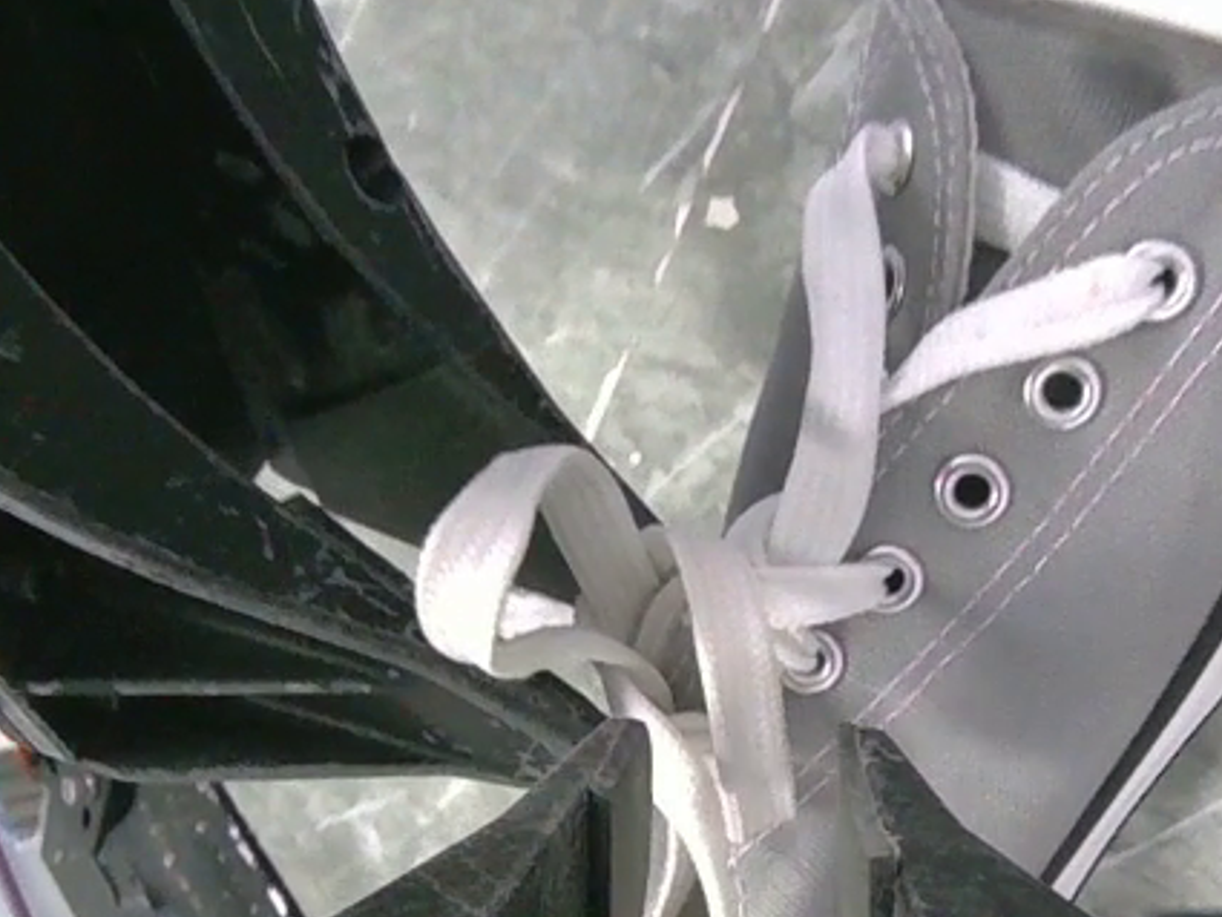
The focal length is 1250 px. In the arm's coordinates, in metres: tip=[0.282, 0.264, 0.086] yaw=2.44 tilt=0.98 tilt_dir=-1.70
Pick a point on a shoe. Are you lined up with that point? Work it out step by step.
Shoe: at (1168, 188)
Where the gripper would land if lowered vertically: (1046, 675)
Gap right in the image ≈ 0.040 m
Gap up in the image ≈ 0.065 m
Image right, in the arm's axes = (cos(yaw), sin(yaw)) = (cos(2.44), sin(2.44)) = (-0.764, 0.645)
Image up, in the arm's axes = (-sin(yaw), cos(yaw)) = (-0.645, -0.764)
Move = gap right × image right + gap up × image up = 0.040 × (-0.764, 0.645) + 0.065 × (-0.645, -0.764) = (-0.072, -0.024) m
Goal = tip + move = (0.282, 0.264) + (-0.072, -0.024) = (0.210, 0.240) m
Distance to move = √((-0.072)² + (-0.024)²) = 0.076 m
Lined up (within 0.02 m)? 0.076 ≥ 0.02, so no
